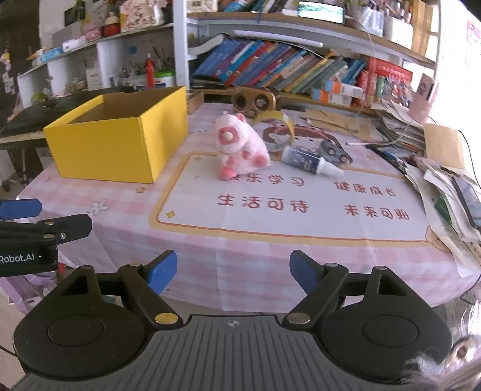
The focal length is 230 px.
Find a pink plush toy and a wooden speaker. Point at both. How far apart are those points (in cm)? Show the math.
Pink plush toy: at (240, 147), depth ≈ 32.6 cm
Wooden speaker: at (254, 101), depth ≈ 56.0 cm
Gap in the image plane ≈ 19.3 cm
Depth gap = 56.0 − 32.6 = 23.4 cm
Straight-line distance = √(gap in the image plane² + depth gap²) = √(19.3² + 23.4²) = 30.3 cm
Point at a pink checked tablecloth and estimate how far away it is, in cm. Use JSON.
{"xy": [120, 223], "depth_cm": 28.8}
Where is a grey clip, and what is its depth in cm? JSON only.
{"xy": [335, 152], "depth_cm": 37.5}
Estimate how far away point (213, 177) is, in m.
0.375
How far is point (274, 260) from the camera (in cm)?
25.6
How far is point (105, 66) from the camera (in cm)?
74.7
